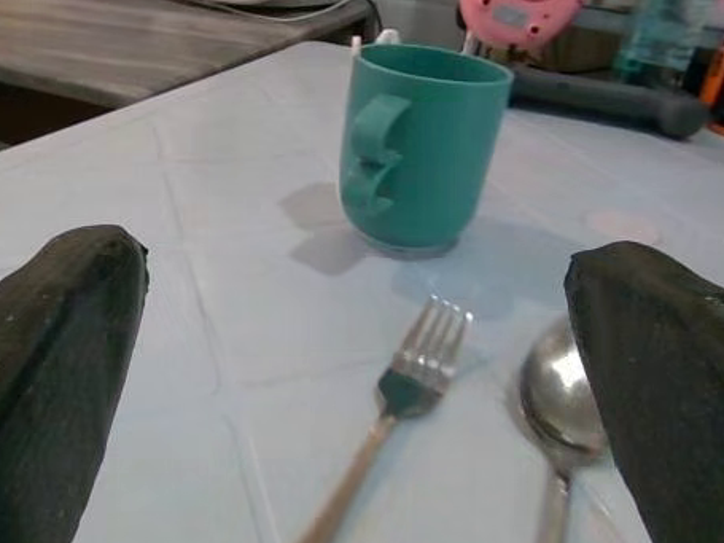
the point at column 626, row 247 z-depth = 0.097 m
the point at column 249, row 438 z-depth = 0.217 m
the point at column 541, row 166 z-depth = 0.485 m
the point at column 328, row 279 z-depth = 0.306 m
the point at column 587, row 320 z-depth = 0.102 m
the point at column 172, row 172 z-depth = 0.389 m
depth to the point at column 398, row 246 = 0.330 m
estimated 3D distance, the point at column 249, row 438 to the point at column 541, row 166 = 0.343 m
